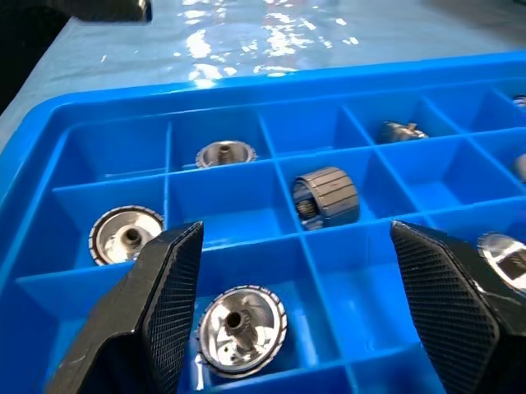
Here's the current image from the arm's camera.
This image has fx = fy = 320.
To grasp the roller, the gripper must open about 35 millimetres.
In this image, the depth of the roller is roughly 119 millimetres.
